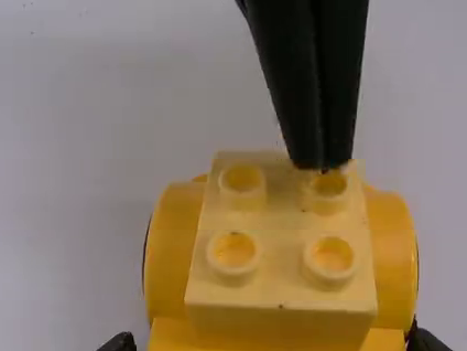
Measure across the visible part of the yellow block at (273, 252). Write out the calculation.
Actual size ≈ 3.1 cm
Edge pixels: (194, 249), (371, 256)
Apparent size = √((371 - 194)² + (256 - 249)²) = 177 px
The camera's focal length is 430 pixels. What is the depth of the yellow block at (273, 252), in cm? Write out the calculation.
Distance from the camera = focal length · actual size / apparent size = 430 · 3.1 / 177 = 7.5 cm
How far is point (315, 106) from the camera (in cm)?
6.6
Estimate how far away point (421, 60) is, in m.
0.183
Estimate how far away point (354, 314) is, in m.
0.069
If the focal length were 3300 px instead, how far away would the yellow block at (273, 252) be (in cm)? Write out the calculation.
Distance from the camera = focal length · actual size / apparent size = 3300 · 3.1 / 177 = 57.8 cm
